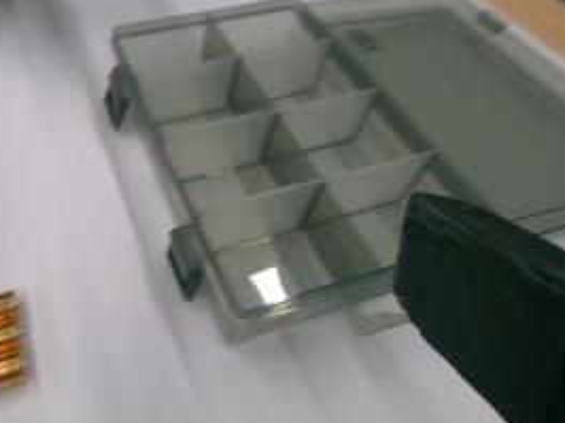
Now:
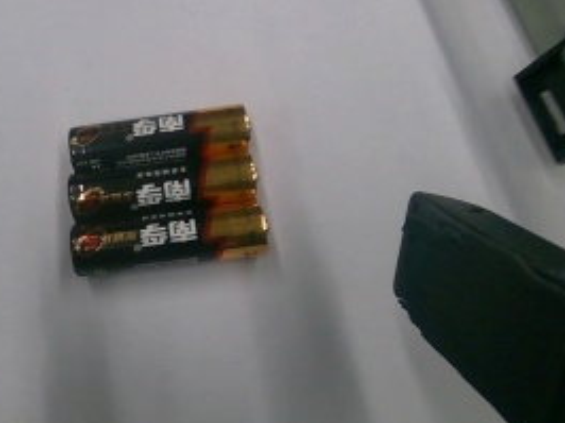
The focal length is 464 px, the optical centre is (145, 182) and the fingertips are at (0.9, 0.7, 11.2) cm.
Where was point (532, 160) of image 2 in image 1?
[182, 297]
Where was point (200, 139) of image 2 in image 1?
out of view
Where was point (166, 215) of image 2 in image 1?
out of view
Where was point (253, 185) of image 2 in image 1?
[17, 339]
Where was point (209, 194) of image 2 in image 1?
out of view
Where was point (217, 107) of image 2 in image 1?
out of view
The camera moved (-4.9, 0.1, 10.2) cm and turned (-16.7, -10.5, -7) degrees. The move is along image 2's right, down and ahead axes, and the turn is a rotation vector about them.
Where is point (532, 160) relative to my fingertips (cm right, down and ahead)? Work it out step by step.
In image 1: (182, 297)
Lens distortion: small
Corrected for the turn = (182, 297) rotated by (16.7, 10.5, 7) degrees = (262, 170)
Parallax in x = 262 - 532 = -270 px
Pixels from centre = 262 - 145 = 117 px
Depth = (focal length · move right - pixels from centre · move ahead) / parallax = (464 · (-4.9) - 117 · 10.2) / (-270) = (-2273.6 - 1193.4) / (-270) = -3467 / (-270) = 12.8 cm
Right of the camera = (x - centre x) · depth / focal length = (532 - 145) · 12.8 / 464 = 10.7 cm
Down from the camera = (y - centre y) · depth / focal length = (160 - 182) · 12.8 / 464 = -0.6 cm
From the fingertips = (right, down, depth) - fingertips = (10.7, -0.6, 12.8) - (0.9, 0.7, 11.2) = (9.8, -1.3, 1.6) cm
Between the fingers? no
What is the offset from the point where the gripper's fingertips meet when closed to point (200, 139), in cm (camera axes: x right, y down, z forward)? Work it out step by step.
In image 1: out of view, so can't triangulate
Depth ≈ 12.3 cm
Right of the camera = (x - centre x) · depth / focal length = (200 - 145) · 12.3 / 464 = 1.5 cm
Down from the camera = (y - centre y) · depth / focal length = (139 - 182) · 12.3 / 464 = -1.1 cm
From the fingertips = (right, down, depth) - fingertips = (1.5, -1.1, 12.3) - (0.9, 0.7, 11.2) = (0.6, -1.8, 1.1) cm
Between the fingers? no
